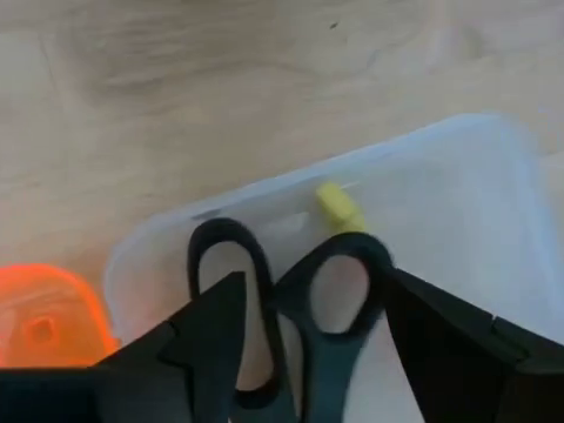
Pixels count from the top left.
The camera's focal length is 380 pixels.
Measured sideways from the fingers, the position of the black-handled scissors at (263, 404) is 1.5 cm to the left.
To bring the jaws onto the black-handled scissors at (263, 404) vertically in the wrist view, the gripper should travel 4.0 cm down.
